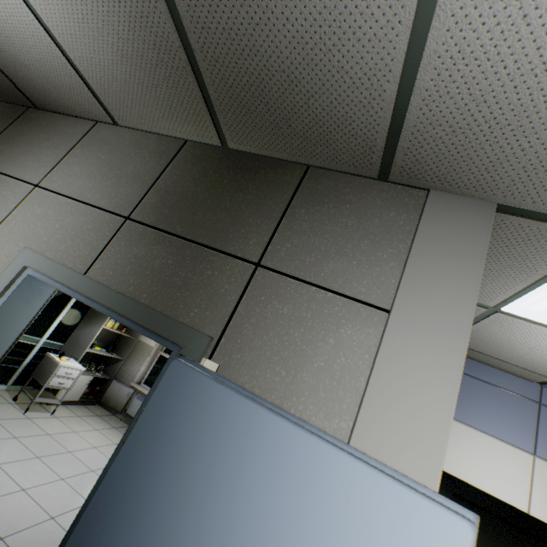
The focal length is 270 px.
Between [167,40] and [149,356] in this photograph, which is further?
[149,356]

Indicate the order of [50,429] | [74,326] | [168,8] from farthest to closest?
[74,326] → [50,429] → [168,8]

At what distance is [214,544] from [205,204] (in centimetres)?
148

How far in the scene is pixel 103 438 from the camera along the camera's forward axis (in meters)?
4.86

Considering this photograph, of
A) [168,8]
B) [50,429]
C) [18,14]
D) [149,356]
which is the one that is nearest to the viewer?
[168,8]

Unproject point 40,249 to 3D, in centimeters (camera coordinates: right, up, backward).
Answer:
(-144, 15, -169)

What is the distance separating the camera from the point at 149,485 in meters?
0.94

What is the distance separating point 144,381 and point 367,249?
6.76 meters

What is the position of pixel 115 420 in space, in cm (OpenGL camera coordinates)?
(-336, -315, -584)

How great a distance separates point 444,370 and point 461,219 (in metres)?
0.71

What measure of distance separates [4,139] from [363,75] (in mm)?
2963

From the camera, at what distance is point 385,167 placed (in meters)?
1.39

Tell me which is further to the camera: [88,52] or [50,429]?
[50,429]

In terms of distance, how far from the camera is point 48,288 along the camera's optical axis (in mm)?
1733

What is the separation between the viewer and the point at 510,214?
131cm

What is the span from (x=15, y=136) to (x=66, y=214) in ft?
4.17

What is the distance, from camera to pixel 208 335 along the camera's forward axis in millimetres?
1232

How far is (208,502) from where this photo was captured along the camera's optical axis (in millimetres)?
872

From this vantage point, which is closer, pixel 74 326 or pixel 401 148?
pixel 401 148

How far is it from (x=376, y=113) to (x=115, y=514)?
180 cm

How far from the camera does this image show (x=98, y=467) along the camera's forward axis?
13.1 feet

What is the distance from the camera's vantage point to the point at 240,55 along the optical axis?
1.20 metres

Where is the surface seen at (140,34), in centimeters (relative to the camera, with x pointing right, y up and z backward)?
(-65, 117, -133)
